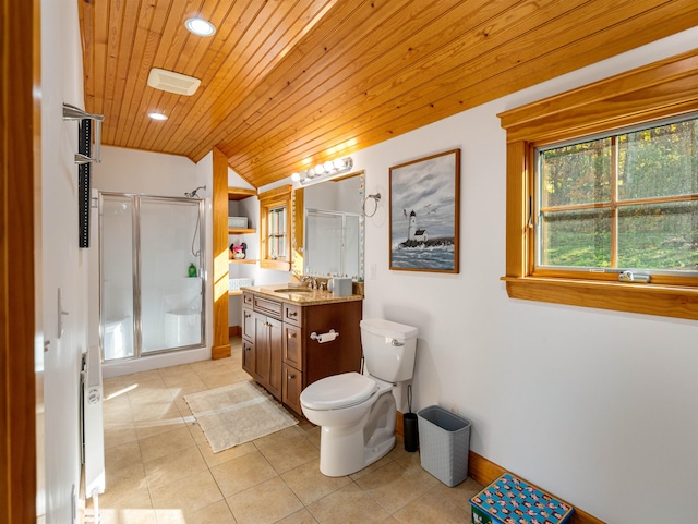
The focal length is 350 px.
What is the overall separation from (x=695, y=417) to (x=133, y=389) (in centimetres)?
386

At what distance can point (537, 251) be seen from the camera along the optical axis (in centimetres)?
181

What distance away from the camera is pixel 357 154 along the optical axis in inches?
112

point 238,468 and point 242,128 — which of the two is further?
point 242,128

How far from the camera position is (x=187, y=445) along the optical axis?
7.71 ft

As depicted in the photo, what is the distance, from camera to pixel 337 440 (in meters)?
2.03

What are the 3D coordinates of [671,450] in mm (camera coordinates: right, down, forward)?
(1251, 732, 1360)

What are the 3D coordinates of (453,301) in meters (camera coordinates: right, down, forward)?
(0.63, 0.24, 2.13)

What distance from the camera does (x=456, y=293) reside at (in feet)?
6.94

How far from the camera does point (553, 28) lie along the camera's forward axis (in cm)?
144

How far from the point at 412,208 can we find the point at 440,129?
524 mm

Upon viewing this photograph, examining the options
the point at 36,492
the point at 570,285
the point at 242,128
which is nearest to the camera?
the point at 36,492

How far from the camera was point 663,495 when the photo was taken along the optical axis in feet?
4.51

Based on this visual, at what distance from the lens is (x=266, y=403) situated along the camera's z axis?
115 inches

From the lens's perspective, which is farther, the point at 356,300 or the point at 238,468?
the point at 356,300

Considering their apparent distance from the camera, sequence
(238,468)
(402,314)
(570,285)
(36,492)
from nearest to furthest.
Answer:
(36,492), (570,285), (238,468), (402,314)

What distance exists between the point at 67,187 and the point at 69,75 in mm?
401

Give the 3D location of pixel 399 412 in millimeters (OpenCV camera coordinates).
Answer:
(362, 1075, 2502)

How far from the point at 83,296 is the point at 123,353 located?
1953 millimetres

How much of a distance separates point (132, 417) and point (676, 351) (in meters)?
3.34

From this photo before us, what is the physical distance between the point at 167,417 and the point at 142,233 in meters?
2.16

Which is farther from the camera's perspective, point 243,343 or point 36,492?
point 243,343

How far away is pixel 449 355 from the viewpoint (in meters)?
2.16
